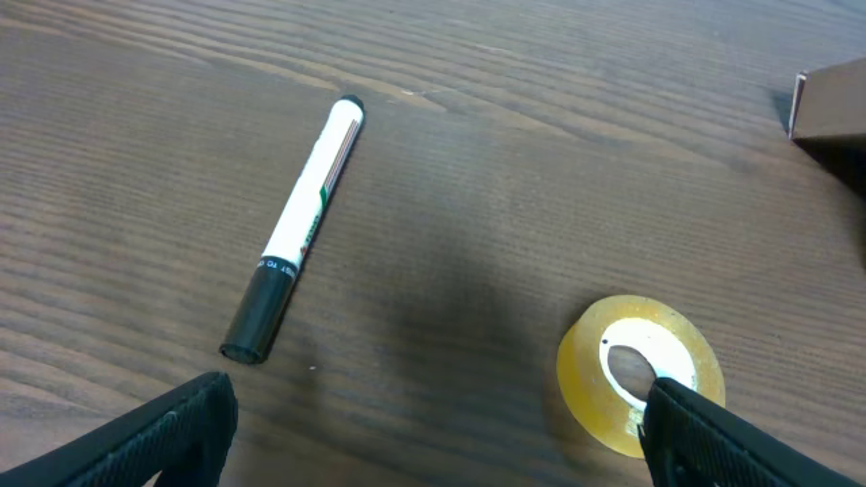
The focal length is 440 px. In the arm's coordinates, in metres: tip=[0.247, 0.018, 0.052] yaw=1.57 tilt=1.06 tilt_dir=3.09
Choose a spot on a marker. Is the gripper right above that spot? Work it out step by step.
Marker: pixel (257, 319)
Going straight down, the gripper lands at: (412, 451)
Offset right in the image ≈ -0.058 m
Offset up in the image ≈ 0.041 m
Image right, in the arm's axes = (cos(yaw), sin(yaw)) = (cos(1.57), sin(1.57)) = (0.001, 1.000)
Image up, in the arm's axes = (-sin(yaw), cos(yaw)) = (-1.000, 0.001)
Move = offset right · image right + offset up · image up = -0.058 · (0.001, 1.000) + 0.041 · (-1.000, 0.001) = (-0.041, -0.058) m
Target = tip + move = (0.247, 0.018) + (-0.041, -0.058) = (0.206, -0.040) m
Length of the move = √((-0.041)² + (-0.058)²) = 0.071 m
Lined up (within 0.02 m)? 0.071 ≥ 0.02, so no
